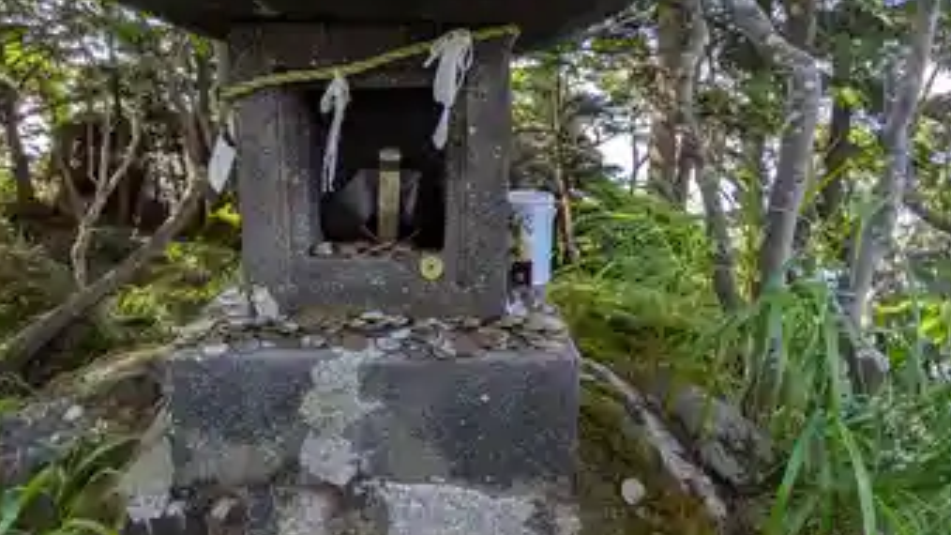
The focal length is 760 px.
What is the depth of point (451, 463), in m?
0.71
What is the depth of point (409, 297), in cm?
74.8
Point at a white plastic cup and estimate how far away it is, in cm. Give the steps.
Position in the image: (533, 232)
Edge pixels: (530, 192), (538, 288)
Size in the image = √((538 − 530)² + (288 − 192)²) = 96 px
Actual size ≈ 11.5 cm
Depth = focal length × actual size ÷ size in the image = 760 × 11.5 ÷ 96 = 91.0 cm
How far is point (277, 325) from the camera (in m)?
0.74
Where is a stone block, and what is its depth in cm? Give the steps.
Position in the image: (372, 415)
Edge pixels: (173, 412), (578, 415)
Size in the image = √((578 − 173)² + (415 − 412)²) = 405 px
Actual size ≈ 37.7 cm
Depth = focal length × actual size ÷ size in the image = 760 × 37.7 ÷ 405 = 70.7 cm
